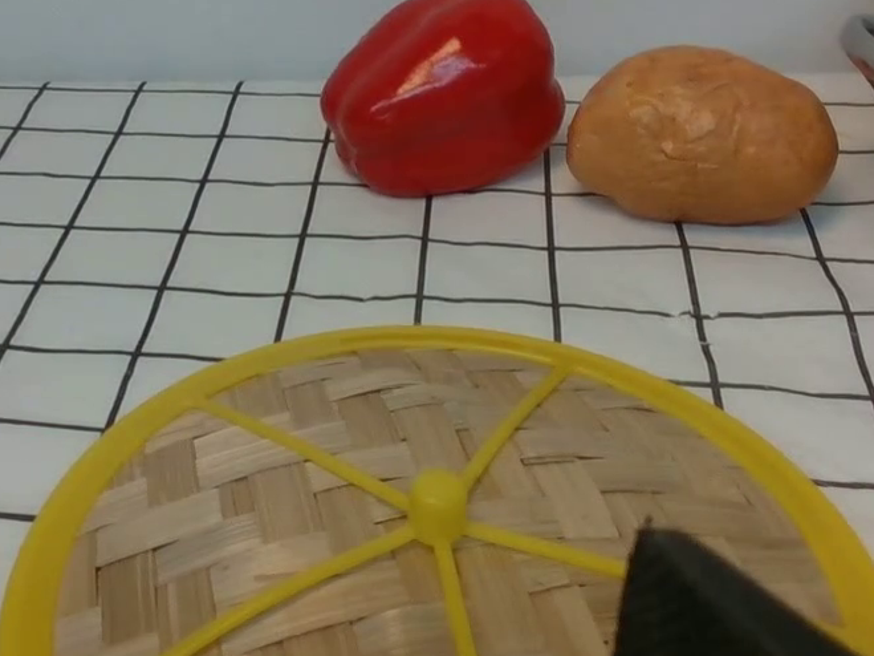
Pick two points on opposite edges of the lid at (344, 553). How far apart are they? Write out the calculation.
True size ≈ 21.5 cm
Endpoints: (19, 553), (868, 553)
Size in pixels = 868 - 19 = 849 px
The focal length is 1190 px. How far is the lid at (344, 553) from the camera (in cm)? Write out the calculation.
Distance = focal length · true size / size in pixels = 1190 · 21.5 / 849 = 30.1 cm
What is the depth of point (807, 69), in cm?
55.3
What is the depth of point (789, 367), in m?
0.377
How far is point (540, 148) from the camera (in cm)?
47.7
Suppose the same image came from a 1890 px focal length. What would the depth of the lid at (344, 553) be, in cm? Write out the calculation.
Distance = focal length · true size / size in pixels = 1890 · 21.5 / 849 = 47.9 cm
